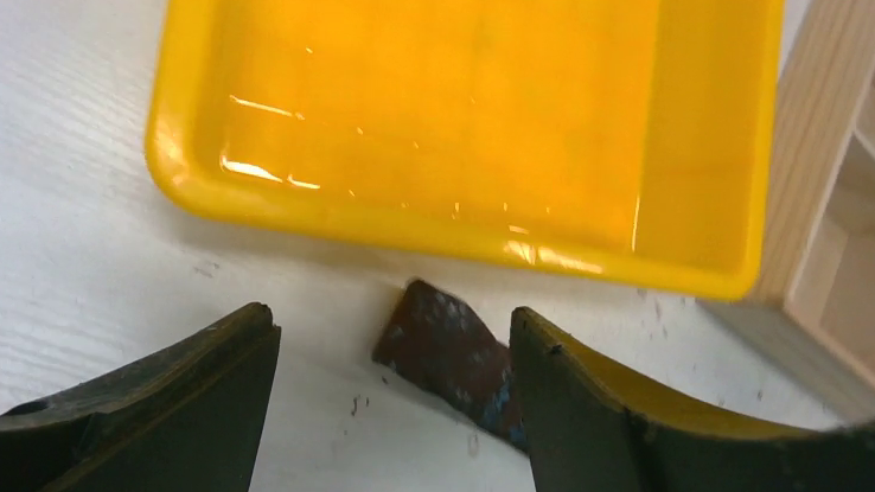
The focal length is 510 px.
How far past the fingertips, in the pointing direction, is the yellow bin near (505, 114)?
12.7cm
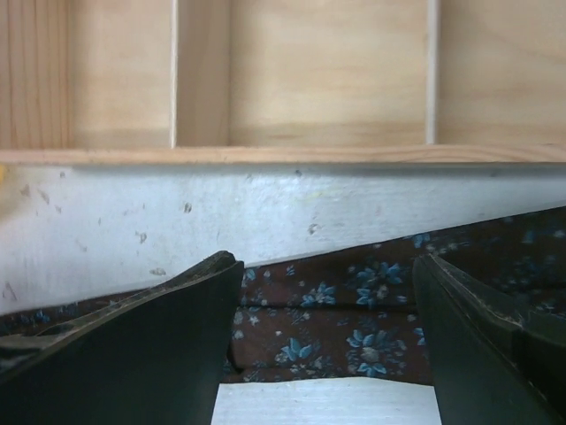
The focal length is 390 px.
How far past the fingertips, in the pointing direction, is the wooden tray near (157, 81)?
11.9cm
